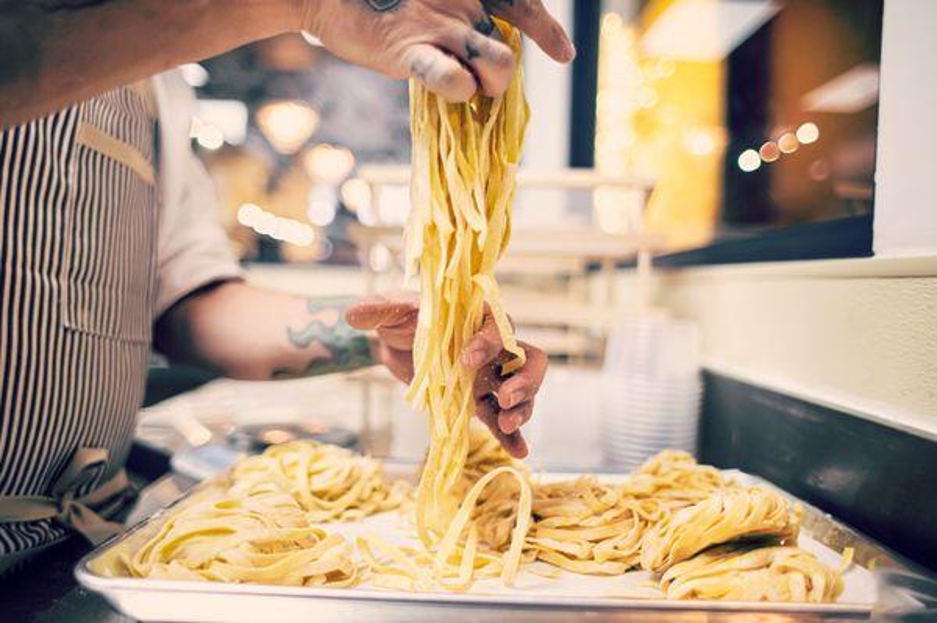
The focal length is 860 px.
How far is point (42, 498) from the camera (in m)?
0.714
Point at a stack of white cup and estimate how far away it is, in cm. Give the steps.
Location: (650, 391)
Edges: (634, 467), (664, 317)
Size in the image = sqrt((664 - 634)^2 + (467 - 317)^2) = 153 px
True size: about 18.0 cm
Depth = focal length * true size / size in the image = 860 * 18.0 / 153 = 101.2 cm
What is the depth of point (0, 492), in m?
0.688
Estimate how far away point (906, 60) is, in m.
0.710
